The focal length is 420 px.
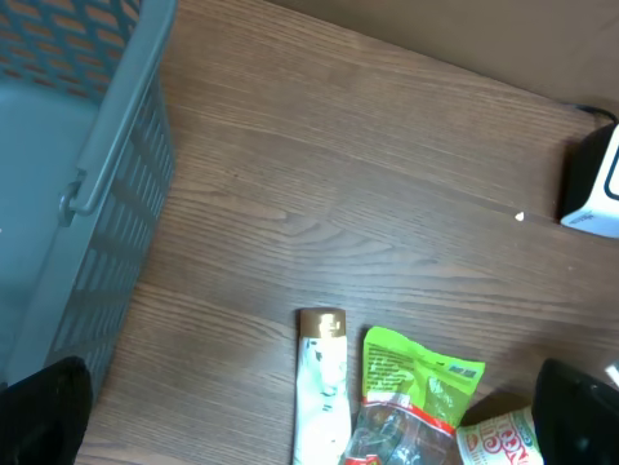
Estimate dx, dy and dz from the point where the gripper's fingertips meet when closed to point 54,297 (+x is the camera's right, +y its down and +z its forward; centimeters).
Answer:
(-12.7, -0.1, 11.4)

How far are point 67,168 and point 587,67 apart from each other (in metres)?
0.605

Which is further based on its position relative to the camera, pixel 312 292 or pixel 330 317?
pixel 312 292

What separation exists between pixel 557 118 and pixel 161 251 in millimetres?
528

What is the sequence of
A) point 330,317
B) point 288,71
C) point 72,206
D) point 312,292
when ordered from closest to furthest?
point 72,206 → point 330,317 → point 312,292 → point 288,71

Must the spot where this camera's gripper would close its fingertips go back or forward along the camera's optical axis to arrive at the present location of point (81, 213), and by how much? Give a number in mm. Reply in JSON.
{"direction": "forward", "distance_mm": 117}

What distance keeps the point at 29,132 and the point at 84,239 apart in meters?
0.332

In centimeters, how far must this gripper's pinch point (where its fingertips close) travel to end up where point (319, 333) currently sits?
34.0

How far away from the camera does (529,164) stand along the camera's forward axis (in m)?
0.536

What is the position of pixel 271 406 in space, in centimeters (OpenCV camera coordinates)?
(-4.1, 18.6, 44.7)

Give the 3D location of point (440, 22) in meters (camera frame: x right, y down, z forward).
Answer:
(0.153, -0.245, 0.488)

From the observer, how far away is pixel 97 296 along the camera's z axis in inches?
11.88

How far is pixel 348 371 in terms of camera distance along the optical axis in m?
0.462

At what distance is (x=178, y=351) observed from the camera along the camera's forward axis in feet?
1.452

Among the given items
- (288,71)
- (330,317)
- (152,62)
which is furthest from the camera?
(288,71)

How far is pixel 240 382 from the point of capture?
0.446 meters

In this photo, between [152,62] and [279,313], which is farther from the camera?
[279,313]

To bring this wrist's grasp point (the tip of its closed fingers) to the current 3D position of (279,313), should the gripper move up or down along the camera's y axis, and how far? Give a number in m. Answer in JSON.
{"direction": "down", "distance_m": 0.055}

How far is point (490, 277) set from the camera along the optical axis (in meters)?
0.504

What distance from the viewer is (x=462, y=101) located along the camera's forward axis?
0.537 meters

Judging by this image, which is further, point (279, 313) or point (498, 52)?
point (498, 52)

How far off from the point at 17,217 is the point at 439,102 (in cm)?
50.8

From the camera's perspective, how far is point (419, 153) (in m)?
0.517

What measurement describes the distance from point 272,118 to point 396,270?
0.231 meters

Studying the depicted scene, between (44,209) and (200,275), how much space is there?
0.182m

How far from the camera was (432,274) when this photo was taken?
49.5 centimetres

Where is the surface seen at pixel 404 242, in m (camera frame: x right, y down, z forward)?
(0.112, 0.012, 0.496)
